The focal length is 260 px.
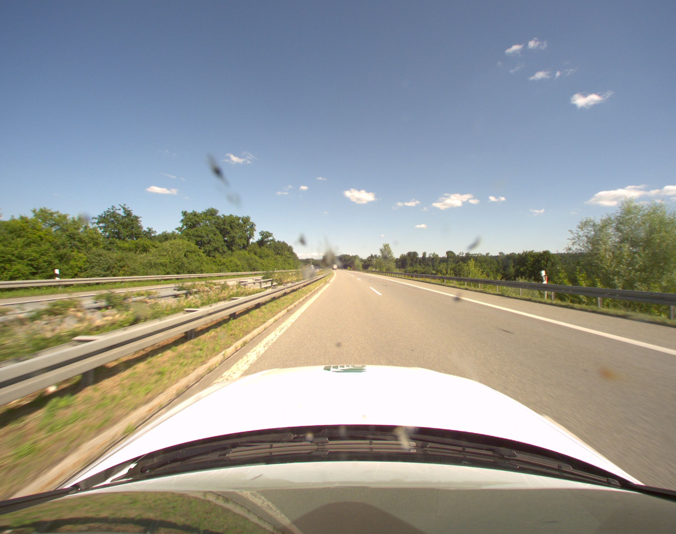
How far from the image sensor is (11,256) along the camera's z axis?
1427 centimetres

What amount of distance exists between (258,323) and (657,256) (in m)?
17.2

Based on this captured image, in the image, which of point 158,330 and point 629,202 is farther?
point 629,202

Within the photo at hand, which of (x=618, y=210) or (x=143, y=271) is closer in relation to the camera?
(x=618, y=210)

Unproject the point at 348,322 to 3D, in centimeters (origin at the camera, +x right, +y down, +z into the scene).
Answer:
(29, 152, 717)

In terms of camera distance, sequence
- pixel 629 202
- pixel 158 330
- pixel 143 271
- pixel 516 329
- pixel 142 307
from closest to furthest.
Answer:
pixel 158 330 → pixel 142 307 → pixel 516 329 → pixel 629 202 → pixel 143 271

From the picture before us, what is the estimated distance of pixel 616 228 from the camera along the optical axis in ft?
45.2

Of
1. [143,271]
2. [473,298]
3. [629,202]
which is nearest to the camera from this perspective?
[473,298]

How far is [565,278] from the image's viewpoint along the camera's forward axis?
14.0 metres

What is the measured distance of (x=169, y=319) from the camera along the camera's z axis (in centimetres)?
385

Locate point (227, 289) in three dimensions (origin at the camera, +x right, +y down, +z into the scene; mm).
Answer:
(-3285, 643, 7742)

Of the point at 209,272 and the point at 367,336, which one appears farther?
the point at 209,272

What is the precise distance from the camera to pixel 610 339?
5139 mm

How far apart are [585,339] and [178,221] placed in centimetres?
8822

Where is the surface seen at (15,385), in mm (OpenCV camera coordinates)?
(-2587, 934, 2117)

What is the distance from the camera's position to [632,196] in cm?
1367

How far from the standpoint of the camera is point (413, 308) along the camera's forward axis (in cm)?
941

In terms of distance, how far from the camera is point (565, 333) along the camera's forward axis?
5.63 meters

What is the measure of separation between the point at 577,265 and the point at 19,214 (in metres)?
35.0

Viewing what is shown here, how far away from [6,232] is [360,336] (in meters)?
21.6

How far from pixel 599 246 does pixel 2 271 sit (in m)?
31.5

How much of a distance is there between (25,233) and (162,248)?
12.6 m

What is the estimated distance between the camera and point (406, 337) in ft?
18.1
